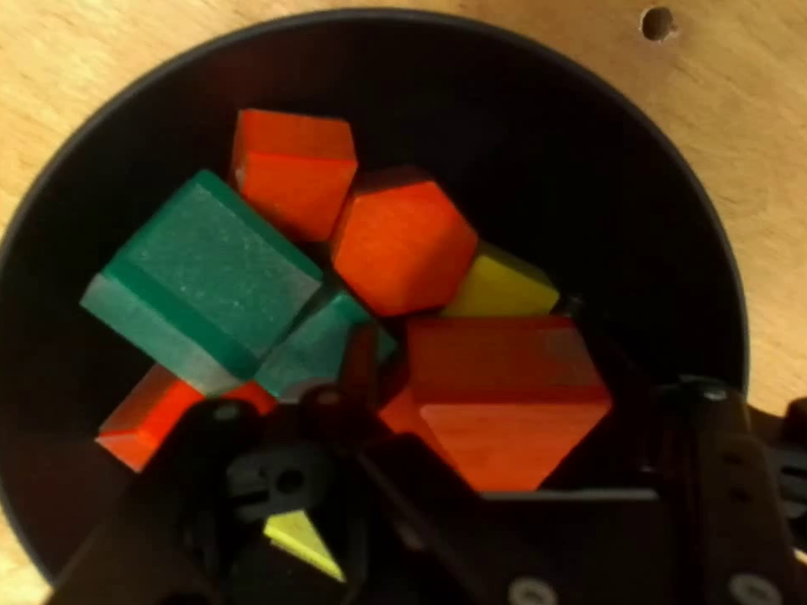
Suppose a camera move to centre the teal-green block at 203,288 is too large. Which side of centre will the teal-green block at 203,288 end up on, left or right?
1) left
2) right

2

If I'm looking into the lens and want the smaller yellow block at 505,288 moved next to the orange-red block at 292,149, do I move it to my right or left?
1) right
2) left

1

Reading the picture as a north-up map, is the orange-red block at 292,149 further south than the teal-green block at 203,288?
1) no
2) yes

1

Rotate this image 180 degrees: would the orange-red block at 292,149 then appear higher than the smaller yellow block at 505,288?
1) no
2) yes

1

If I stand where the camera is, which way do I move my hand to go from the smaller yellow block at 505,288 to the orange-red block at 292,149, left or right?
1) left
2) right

1

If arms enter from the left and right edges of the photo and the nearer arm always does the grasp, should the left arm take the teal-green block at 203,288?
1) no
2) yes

2

